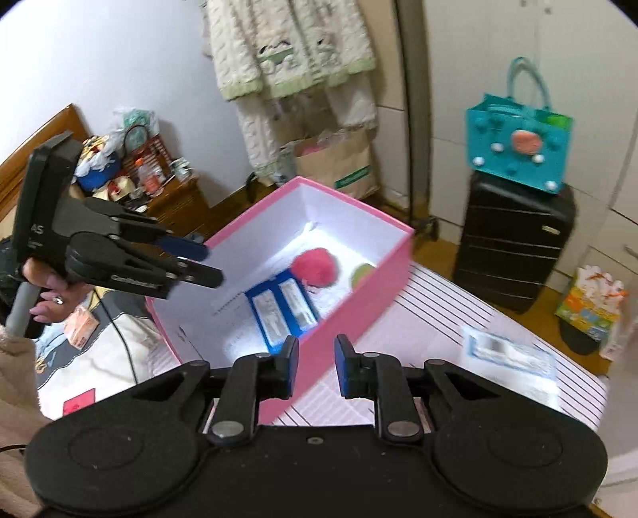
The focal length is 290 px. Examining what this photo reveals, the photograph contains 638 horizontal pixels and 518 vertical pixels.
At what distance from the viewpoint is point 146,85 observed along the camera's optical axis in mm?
1004

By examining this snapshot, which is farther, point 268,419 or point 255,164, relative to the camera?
point 255,164

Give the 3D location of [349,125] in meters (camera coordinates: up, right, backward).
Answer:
(0.642, 0.157, -1.149)

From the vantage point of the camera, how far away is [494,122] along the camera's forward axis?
0.59 metres

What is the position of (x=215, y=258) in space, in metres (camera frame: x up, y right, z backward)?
(0.025, -0.138, -0.403)

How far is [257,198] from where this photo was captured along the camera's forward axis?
1.74 meters

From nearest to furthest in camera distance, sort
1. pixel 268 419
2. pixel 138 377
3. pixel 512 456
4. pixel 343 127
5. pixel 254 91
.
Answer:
1. pixel 512 456
2. pixel 268 419
3. pixel 138 377
4. pixel 254 91
5. pixel 343 127

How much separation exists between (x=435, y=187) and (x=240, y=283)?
3.140 feet

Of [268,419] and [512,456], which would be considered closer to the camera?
[512,456]

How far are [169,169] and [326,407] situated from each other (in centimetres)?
118.3

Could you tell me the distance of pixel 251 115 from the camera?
2.953 feet

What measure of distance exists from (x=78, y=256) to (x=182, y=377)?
5.76 inches

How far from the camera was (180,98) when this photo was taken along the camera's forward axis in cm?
116.1

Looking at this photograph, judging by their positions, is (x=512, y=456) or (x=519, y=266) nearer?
(x=512, y=456)

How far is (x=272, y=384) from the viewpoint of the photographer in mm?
91

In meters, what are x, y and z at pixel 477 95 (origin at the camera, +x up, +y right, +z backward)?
(0.565, 0.517, -0.698)

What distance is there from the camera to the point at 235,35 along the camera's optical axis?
25.11 inches

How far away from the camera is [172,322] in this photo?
375 millimetres

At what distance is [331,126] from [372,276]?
123.4 cm

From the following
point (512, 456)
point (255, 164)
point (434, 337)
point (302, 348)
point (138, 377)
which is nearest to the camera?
point (512, 456)

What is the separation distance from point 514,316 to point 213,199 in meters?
1.62

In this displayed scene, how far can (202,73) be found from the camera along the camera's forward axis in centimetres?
114.9

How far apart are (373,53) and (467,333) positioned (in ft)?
3.40
